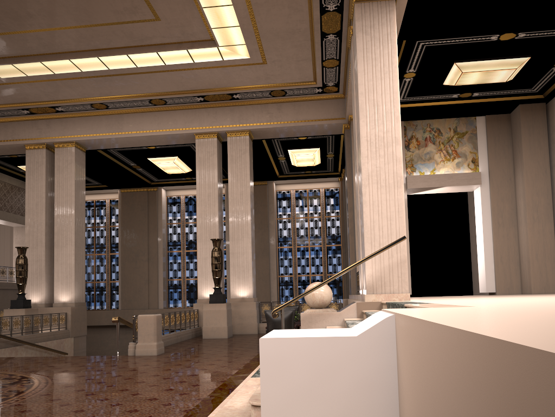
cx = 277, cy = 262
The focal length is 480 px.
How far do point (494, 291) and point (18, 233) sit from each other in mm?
19067

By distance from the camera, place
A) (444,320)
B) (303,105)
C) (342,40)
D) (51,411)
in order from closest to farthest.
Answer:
(444,320)
(51,411)
(342,40)
(303,105)

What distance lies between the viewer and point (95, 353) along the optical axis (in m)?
22.4

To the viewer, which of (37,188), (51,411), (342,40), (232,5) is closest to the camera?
(51,411)

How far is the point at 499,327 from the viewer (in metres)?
1.65

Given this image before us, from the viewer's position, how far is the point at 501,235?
46.1 feet

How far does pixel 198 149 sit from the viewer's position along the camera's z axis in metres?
15.2

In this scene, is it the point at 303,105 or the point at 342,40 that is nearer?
the point at 342,40

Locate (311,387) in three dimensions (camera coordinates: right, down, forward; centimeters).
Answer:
(23, 84, 324)

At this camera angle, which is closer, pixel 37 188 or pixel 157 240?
pixel 37 188

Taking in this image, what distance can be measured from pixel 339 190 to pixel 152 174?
840 cm

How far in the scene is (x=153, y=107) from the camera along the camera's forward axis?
15.2m

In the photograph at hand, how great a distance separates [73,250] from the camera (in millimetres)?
15461

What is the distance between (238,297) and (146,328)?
5.41 m

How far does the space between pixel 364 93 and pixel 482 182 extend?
7.59 meters

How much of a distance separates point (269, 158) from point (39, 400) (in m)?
14.3

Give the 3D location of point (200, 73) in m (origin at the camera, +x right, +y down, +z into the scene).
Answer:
(-2.13, -5.25, 13.19)

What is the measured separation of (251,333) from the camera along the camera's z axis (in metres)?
14.4

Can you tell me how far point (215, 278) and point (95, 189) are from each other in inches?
471

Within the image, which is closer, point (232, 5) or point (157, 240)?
point (232, 5)

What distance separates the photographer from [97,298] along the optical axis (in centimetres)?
2295

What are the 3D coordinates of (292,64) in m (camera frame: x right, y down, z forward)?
(0.42, -5.34, 12.87)

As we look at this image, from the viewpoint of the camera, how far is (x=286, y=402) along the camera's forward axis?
325 centimetres
